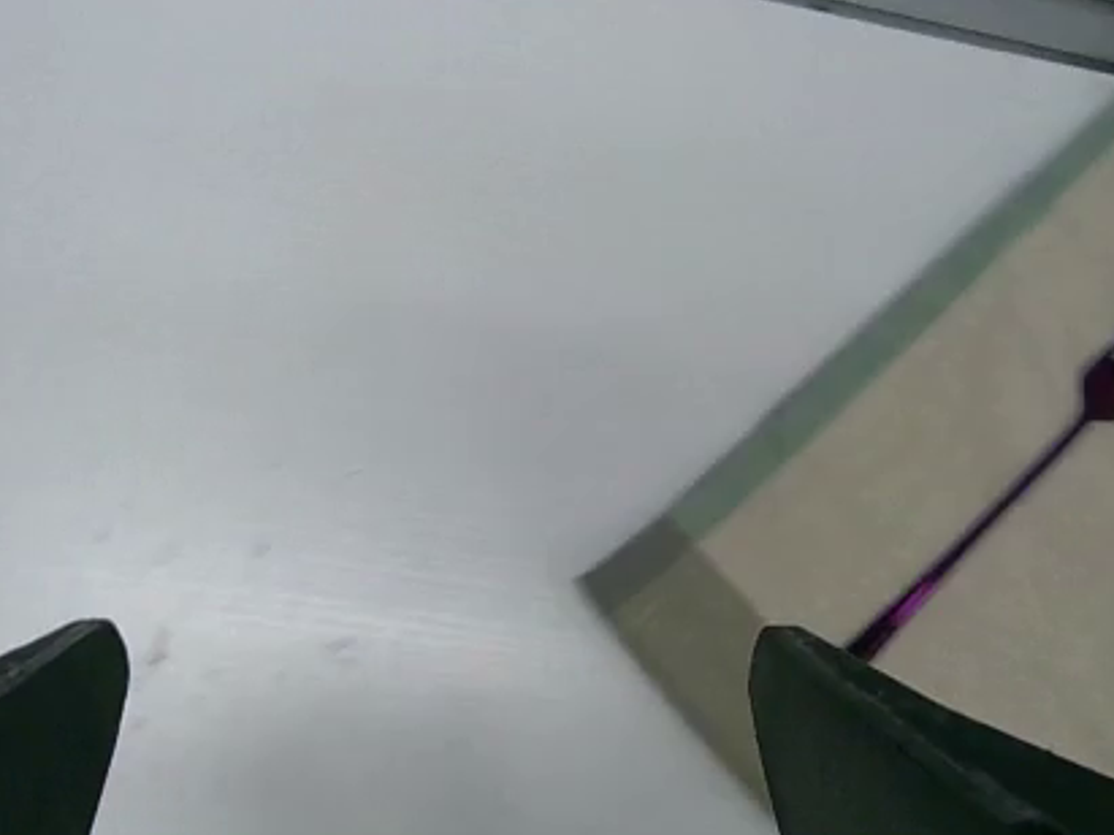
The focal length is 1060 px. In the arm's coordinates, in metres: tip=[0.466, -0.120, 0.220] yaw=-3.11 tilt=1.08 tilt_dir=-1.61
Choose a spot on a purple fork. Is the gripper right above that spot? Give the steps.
Purple fork: at (1109, 391)
Going straight down, the gripper lands at: (379, 694)
Gap right in the picture ≈ 0.261 m
Gap up in the picture ≈ 0.109 m
Picture right, in the arm's axes = (cos(yaw), sin(yaw)) = (cos(-3.11), sin(-3.11)) = (-1.000, -0.032)
Picture up, in the arm's axes = (-sin(yaw), cos(yaw)) = (0.032, -1.000)
Move = gap right * picture right + gap up * picture up = 0.261 * (-1.000, -0.032) + 0.109 * (0.032, -1.000) = (-0.258, -0.117) m
New position = tip + move = (0.466, -0.120) + (-0.258, -0.117) = (0.208, -0.237) m
Length of the move = sqrt((-0.258)^2 + (-0.117)^2) = 0.283 m
Lined up (within 0.02 m)? 0.283 >= 0.02, so no
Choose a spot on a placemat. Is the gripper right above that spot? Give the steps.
Placemat: at (895, 467)
Going straight down, the gripper lands at: (379, 694)
Gap right in the picture ≈ 0.177 m
Gap up in the picture ≈ 0.078 m
Picture right, in the arm's axes = (cos(yaw), sin(yaw)) = (cos(-3.11), sin(-3.11)) = (-1.000, -0.032)
Picture up, in the arm's axes = (-sin(yaw), cos(yaw)) = (0.032, -1.000)
Move = gap right * picture right + gap up * picture up = 0.177 * (-1.000, -0.032) + 0.078 * (0.032, -1.000) = (-0.175, -0.084) m
New position = tip + move = (0.466, -0.120) + (-0.175, -0.084) = (0.291, -0.204) m
Length of the move = sqrt((-0.175)^2 + (-0.084)^2) = 0.194 m
Lined up (within 0.02 m)? 0.194 >= 0.02, so no
